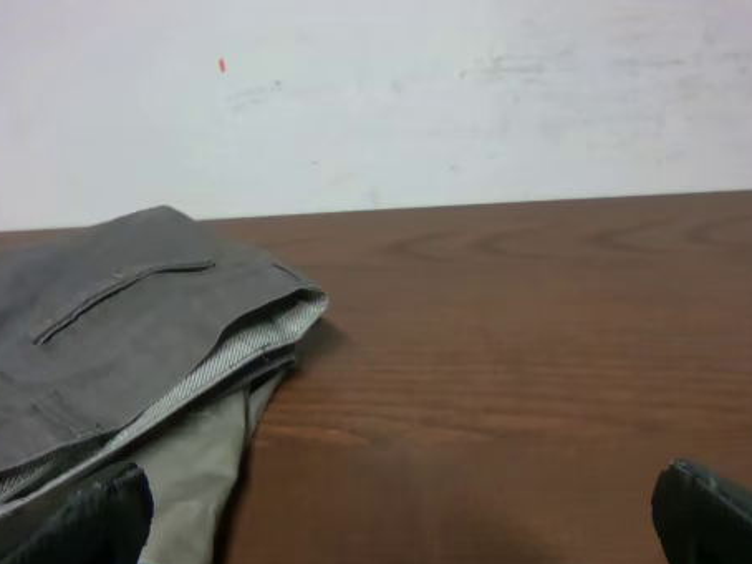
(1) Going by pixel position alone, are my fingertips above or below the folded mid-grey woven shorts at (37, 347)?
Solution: below
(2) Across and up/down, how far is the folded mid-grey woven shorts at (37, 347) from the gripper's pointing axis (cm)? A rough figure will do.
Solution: left: 22 cm / down: 10 cm
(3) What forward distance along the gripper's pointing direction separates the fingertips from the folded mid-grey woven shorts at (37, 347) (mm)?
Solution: 205 mm
